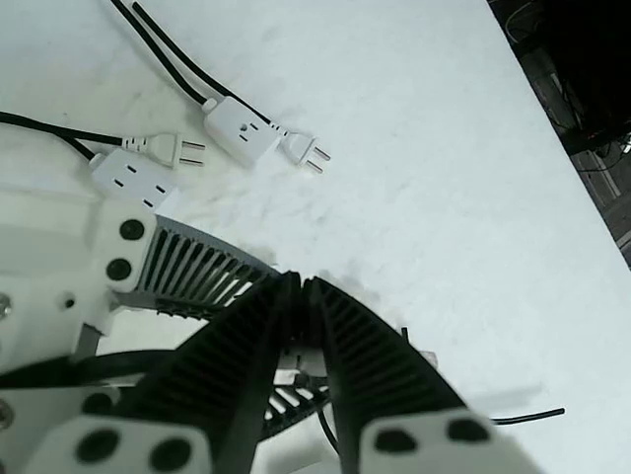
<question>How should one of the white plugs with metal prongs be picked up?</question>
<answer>It should be grasped by its white plastic body rather than by its prongs or its cable.</answer>
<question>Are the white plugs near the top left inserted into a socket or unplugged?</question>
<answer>They are unplugged.</answer>
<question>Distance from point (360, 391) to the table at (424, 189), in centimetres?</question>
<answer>31.4</answer>
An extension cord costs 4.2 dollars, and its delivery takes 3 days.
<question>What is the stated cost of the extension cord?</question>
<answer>The stated cost of the extension cord is 4.2 dollars.</answer>
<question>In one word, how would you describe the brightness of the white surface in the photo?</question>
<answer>Bright</answer>
